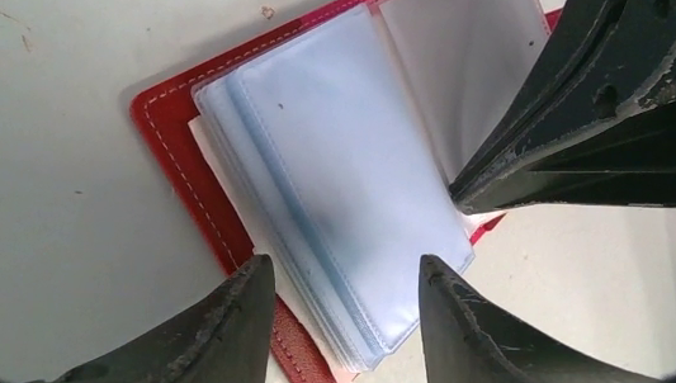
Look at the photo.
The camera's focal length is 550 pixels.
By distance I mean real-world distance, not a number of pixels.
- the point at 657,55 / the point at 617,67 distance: 1.6 cm
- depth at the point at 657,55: 11.0 cm
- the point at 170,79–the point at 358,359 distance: 9.6 cm
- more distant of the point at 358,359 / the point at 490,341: The point at 358,359
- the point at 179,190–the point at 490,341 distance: 9.0 cm
